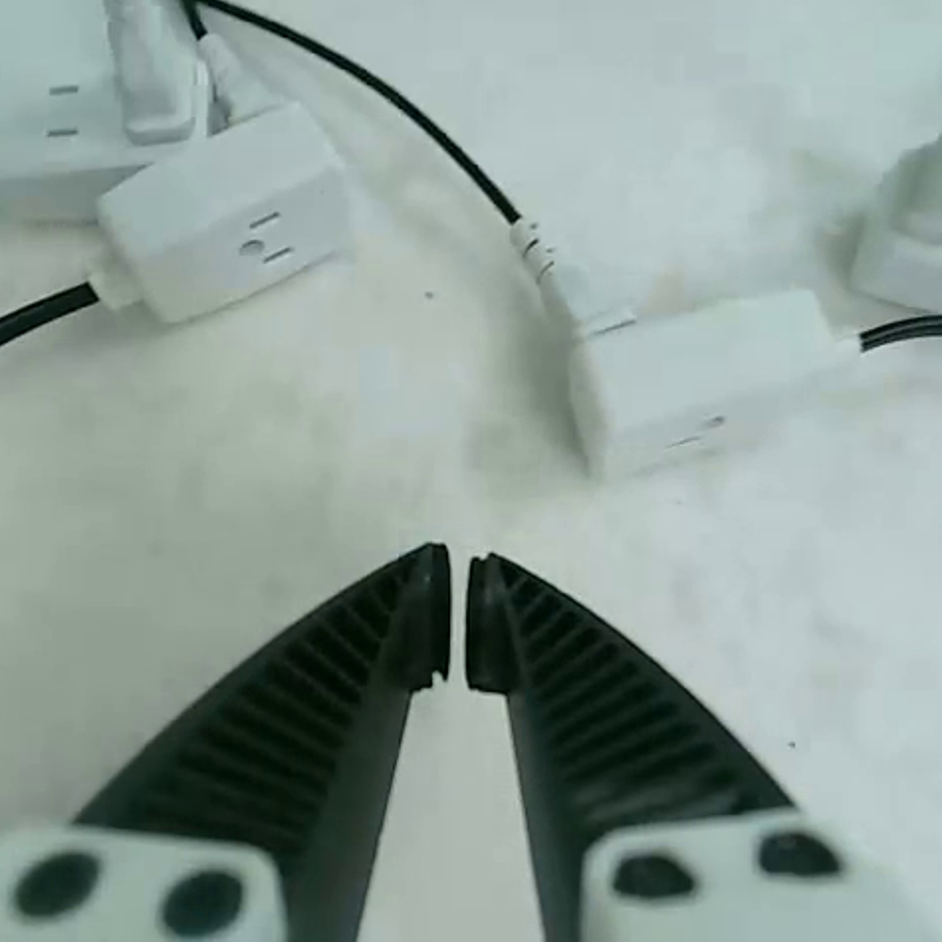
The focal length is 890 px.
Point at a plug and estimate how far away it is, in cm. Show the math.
Location: (223, 219)
Endpoints: (121, 267), (340, 164)
Span in pixels = √((340 − 121)² + (267 − 164)²) = 242 px
Actual span ≈ 5.1 cm
Depth = focal length × actual span / span in pixels = 890 × 5.1 / 242 = 18.8 cm
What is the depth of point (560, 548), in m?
0.192
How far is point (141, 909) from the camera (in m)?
0.071
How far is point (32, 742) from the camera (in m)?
0.173
